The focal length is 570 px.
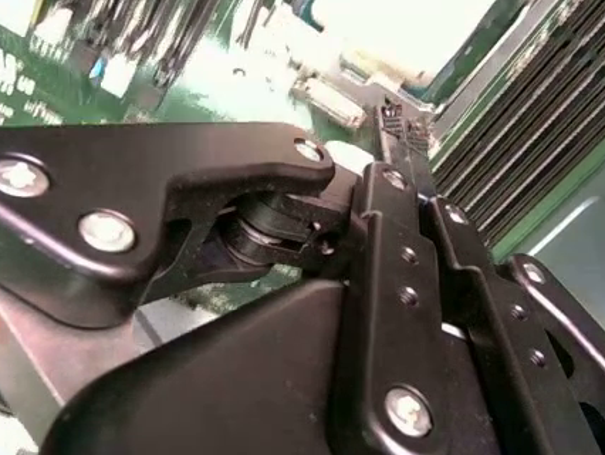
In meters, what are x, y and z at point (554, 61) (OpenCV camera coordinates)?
(0.078, -0.051, 0.171)

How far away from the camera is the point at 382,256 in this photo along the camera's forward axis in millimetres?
95

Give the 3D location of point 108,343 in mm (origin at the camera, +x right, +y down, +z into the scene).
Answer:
(-26, 15, 76)

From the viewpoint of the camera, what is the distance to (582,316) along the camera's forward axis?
0.12 m

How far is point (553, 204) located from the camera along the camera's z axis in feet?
0.65

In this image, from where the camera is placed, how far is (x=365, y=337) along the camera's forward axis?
7.6 centimetres

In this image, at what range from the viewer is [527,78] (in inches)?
6.85

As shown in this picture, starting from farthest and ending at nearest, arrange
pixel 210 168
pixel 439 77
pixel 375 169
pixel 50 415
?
pixel 439 77 → pixel 375 169 → pixel 210 168 → pixel 50 415

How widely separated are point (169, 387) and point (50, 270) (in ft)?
0.07

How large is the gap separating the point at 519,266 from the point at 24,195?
0.10 metres

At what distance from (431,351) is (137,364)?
0.131 feet

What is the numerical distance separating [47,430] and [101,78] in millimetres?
124

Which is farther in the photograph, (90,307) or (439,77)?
(439,77)

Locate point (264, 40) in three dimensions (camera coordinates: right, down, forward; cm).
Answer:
(-1.1, -5.5, 17.1)

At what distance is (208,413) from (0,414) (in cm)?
13.9

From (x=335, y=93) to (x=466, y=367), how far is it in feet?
0.36

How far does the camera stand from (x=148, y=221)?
8.2 cm

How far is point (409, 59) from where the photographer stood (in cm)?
16.7

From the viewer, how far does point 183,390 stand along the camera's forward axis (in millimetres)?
64

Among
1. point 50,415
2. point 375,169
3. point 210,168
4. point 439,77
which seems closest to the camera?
point 50,415

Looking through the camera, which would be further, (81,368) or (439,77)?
(439,77)

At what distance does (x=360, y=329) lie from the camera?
7.8 centimetres

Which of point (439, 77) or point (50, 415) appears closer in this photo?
point (50, 415)
